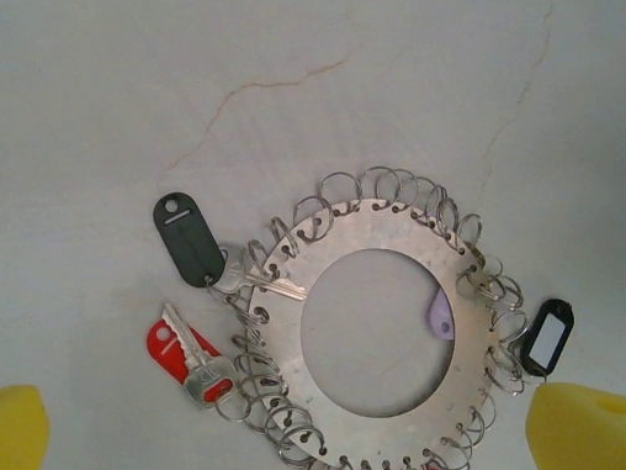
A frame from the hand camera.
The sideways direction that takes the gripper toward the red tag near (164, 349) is left.
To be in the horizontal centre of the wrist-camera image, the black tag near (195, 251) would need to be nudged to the right.
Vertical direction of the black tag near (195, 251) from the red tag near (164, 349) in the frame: up
